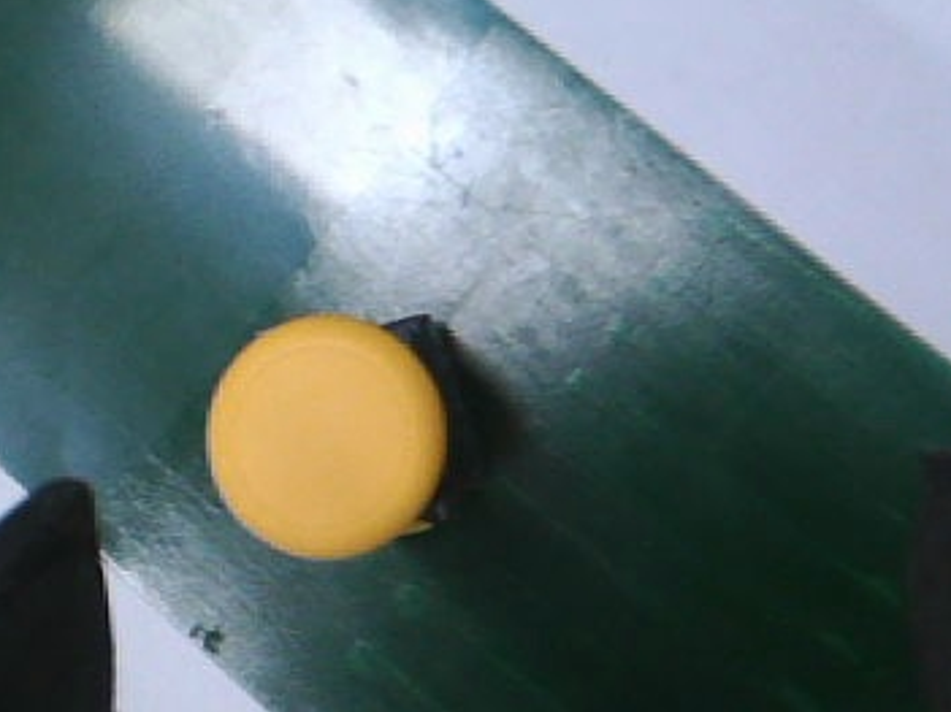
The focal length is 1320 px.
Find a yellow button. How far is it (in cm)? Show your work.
Location: (329, 415)
Opposite edges: (327, 315), (327, 559)
Apparent size = 559 - 315 = 244 px
True size ≈ 3.4 cm
Distance = focal length · true size / apparent size = 1320 · 3.4 / 244 = 18.4 cm
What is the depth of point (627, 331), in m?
0.26
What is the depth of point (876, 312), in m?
0.25
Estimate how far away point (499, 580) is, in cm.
25.6
